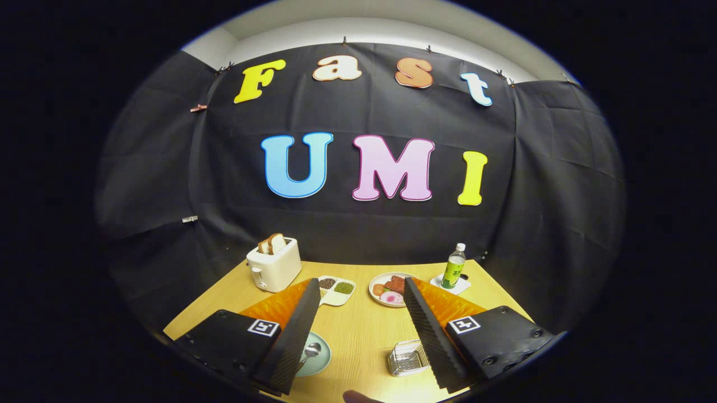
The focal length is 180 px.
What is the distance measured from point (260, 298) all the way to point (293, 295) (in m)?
0.576

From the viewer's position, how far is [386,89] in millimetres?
665

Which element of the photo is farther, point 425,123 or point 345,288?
point 425,123

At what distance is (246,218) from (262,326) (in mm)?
880

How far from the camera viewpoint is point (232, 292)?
488 millimetres

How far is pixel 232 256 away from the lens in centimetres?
82.0

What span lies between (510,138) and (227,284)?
1665mm

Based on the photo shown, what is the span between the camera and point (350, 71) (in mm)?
631

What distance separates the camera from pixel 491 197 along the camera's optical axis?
32.30 inches

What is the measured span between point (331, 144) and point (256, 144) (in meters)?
0.355

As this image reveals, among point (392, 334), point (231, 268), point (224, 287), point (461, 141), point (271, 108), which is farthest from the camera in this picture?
point (231, 268)

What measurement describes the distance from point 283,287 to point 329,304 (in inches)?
7.29

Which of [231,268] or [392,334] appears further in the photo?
[231,268]

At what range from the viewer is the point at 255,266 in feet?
1.676

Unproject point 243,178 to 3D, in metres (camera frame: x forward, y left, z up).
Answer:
(0.722, 0.556, 0.162)

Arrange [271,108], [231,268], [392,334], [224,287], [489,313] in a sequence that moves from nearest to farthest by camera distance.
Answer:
1. [489,313]
2. [392,334]
3. [224,287]
4. [271,108]
5. [231,268]

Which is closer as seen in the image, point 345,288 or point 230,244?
point 345,288

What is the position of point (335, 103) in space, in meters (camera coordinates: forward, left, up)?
(0.669, 0.117, 0.528)

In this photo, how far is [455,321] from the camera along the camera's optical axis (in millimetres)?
67

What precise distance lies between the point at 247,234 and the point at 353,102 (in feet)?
2.888

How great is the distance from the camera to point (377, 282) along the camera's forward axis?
64.2cm

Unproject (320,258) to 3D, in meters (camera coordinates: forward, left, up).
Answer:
(0.838, 0.205, -0.276)

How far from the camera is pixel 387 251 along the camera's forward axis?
846 mm
